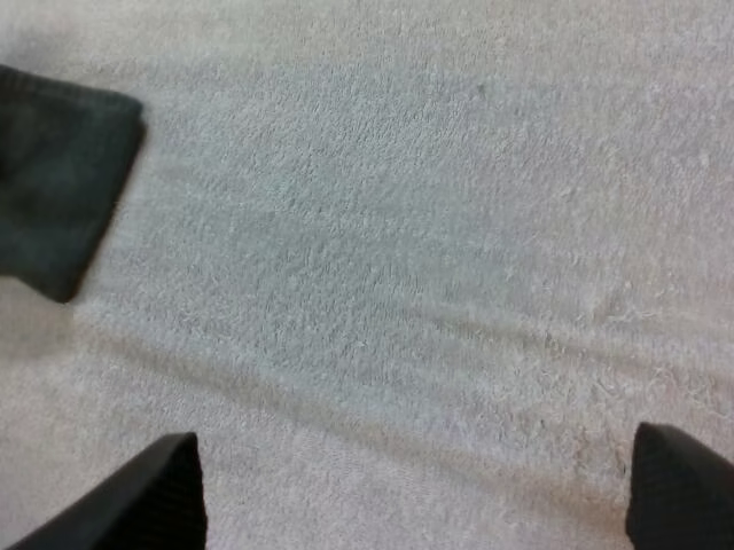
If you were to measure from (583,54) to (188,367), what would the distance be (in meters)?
0.298

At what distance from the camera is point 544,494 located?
1.095 feet

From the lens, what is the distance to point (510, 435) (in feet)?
1.141

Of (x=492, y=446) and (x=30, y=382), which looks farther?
(x=30, y=382)

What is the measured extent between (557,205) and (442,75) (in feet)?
0.379

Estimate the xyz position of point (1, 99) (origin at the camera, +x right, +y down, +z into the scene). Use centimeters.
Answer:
(-30.9, -15.5, 58.1)

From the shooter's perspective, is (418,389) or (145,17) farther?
(145,17)

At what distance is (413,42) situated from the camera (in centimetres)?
44.2

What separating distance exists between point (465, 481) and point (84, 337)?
0.287 m

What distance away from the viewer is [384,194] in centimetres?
41.8

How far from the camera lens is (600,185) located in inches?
14.52

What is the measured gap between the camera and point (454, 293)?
15.03 inches

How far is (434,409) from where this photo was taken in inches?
14.44

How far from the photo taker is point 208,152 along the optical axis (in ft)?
1.585

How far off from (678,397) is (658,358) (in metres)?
0.020

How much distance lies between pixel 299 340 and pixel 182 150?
0.580 feet

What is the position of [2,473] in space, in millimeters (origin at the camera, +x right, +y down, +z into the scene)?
(-252, 128, 476)

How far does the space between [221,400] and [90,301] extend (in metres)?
0.142

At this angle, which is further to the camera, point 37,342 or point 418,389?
point 37,342

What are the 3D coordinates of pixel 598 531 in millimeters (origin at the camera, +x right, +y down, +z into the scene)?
(101, 112, 320)

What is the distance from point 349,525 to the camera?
0.367 meters
